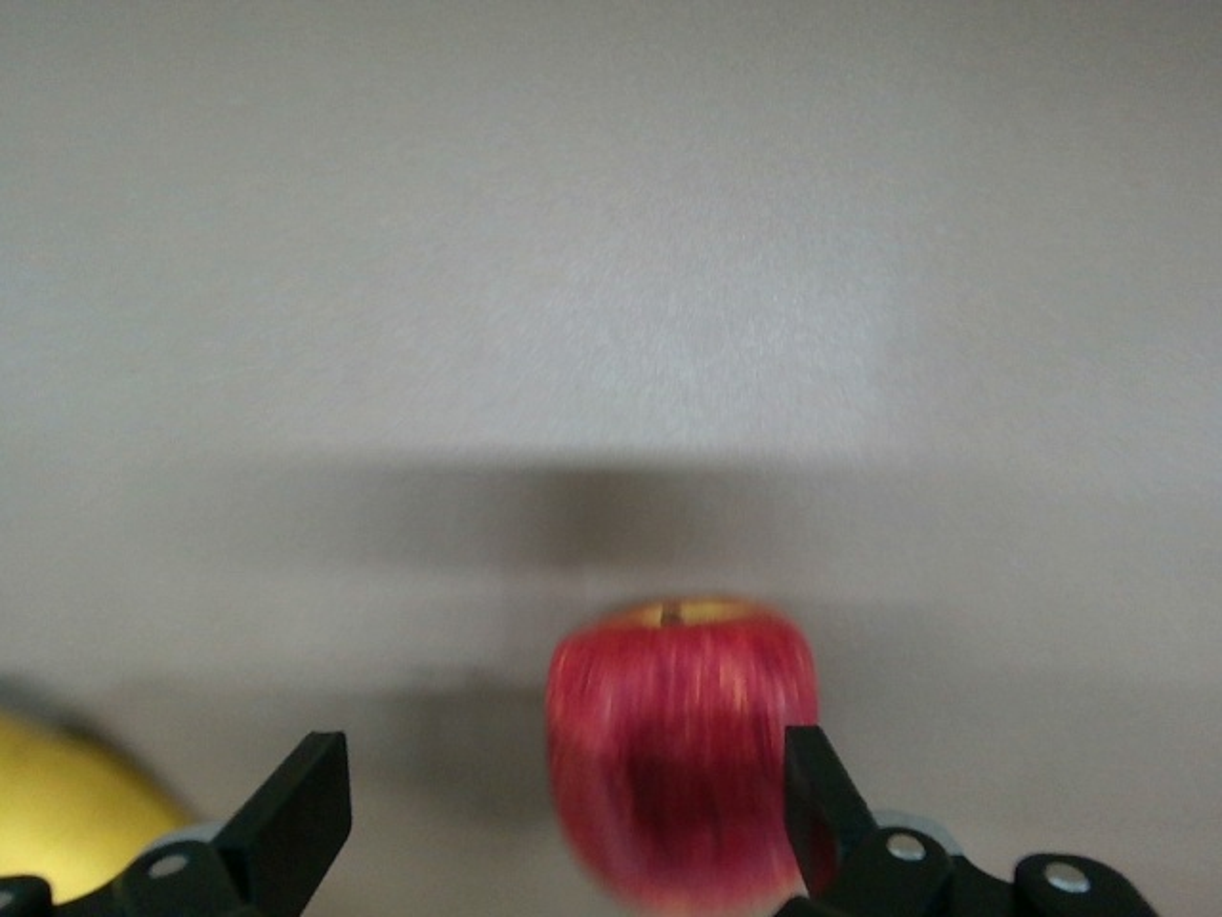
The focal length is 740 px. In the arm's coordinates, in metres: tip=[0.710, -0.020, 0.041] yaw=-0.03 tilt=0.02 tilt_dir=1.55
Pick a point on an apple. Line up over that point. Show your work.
Apple: pixel (682, 746)
Going straight down, the gripper lands at: (570, 746)
Error right in the image ≈ 0.024 m
Error up in the image ≈ 0.003 m
Image right, in the arm's axes = (cos(yaw), sin(yaw)) = (cos(-0.03), sin(-0.03)) = (1.000, -0.030)
Image up, in the arm's axes = (-sin(yaw), cos(yaw)) = (0.030, 1.000)
Move = error right × image right + error up × image up = 0.024 × (1.000, -0.030) + 0.003 × (0.030, 1.000) = (0.024, 0.002) m
Target = tip + move = (0.710, -0.020) + (0.024, 0.002) = (0.734, -0.018) m
Length of the move = √(0.024² + 0.002²) = 0.024 m
Lined up already (within 0.02 m)? 0.024 ≥ 0.02, so no
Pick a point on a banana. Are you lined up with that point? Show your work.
Banana: pixel (67, 812)
Going straight down, the gripper lands at: (570, 746)
Error right in the image ≈ -0.131 m
Error up in the image ≈ -0.026 m
Image right, in the arm's axes = (cos(yaw), sin(yaw)) = (cos(-0.03), sin(-0.03)) = (1.000, -0.030)
Image up, in the arm's axes = (-sin(yaw), cos(yaw)) = (0.030, 1.000)
Move = error right × image right + error up × image up = -0.131 × (1.000, -0.030) + (-0.026) × (0.030, 1.000) = (-0.132, -0.022) m
Target = tip + move = (0.710, -0.020) + (-0.132, -0.022) = (0.578, -0.042) m
Length of the move = √((-0.132)² + (-0.022)²) = 0.134 m
Lined up (within 0.02 m)? 0.134 ≥ 0.02, so no
